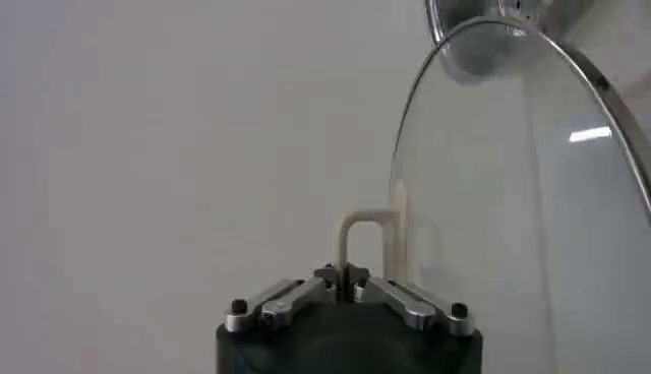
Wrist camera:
The camera sees the point at (340, 118) at a depth of 55.0 centimeters.
The real-world distance between the point at (340, 118) and the point at (118, 230) is approximately 41.2 centimeters.
A string stretched from the point at (67, 199) to the point at (340, 63) would measure 50.9 centimeters.
The estimated depth of the point at (252, 84) from the camera is 55.8 centimeters.
The camera is separated from the point at (340, 63) by 55.3 centimeters.
Measured point to point, the point at (252, 84) and the point at (71, 82) are 30.8 centimeters apart.
